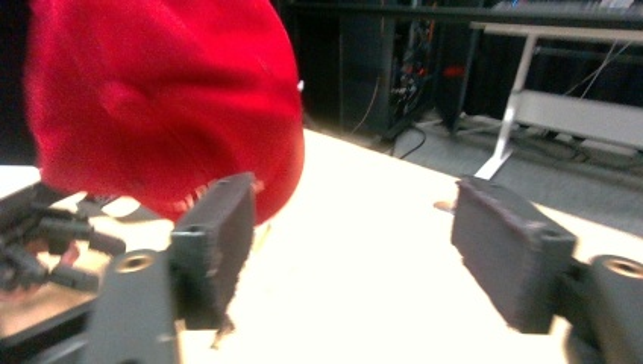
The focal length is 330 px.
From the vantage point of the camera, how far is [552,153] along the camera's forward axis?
1.80 m

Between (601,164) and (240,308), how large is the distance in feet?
6.60

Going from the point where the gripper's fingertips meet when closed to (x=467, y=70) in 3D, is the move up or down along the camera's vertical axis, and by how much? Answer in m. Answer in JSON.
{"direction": "up", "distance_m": 0.530}

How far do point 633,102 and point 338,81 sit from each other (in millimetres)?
1427

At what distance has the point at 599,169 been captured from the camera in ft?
5.42

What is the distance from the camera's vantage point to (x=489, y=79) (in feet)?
6.56

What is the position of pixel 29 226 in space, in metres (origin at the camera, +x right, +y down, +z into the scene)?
(-0.297, 0.046, 0.333)

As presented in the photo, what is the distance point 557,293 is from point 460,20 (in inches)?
46.75

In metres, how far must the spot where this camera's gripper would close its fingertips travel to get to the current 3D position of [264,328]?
0.30

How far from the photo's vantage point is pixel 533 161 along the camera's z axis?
174.2 cm

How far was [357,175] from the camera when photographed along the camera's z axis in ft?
2.00

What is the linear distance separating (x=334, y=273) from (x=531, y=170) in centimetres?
164.8

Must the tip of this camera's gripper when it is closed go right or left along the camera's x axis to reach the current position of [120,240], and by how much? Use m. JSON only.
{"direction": "left", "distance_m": 0.237}

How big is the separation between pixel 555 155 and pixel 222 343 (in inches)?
79.24

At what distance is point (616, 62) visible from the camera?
1.50 m

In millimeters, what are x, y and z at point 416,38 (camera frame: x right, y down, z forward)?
(537, -805, 1849)

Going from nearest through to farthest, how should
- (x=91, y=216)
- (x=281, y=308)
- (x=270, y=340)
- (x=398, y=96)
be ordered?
(x=270, y=340), (x=281, y=308), (x=91, y=216), (x=398, y=96)

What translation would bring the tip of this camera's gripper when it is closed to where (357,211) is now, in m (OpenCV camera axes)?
(0.048, 0.041, 0.410)

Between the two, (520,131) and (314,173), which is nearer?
(314,173)

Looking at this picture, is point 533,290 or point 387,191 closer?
point 533,290

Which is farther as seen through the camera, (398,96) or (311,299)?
(398,96)

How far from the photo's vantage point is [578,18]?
870 mm

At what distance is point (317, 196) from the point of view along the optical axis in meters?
0.56

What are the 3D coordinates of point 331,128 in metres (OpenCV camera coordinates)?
(0.060, -0.307, 1.900)

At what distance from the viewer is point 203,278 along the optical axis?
7.2 cm

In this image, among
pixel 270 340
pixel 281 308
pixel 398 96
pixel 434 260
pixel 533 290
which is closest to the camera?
pixel 533 290

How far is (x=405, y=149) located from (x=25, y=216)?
178.0 centimetres
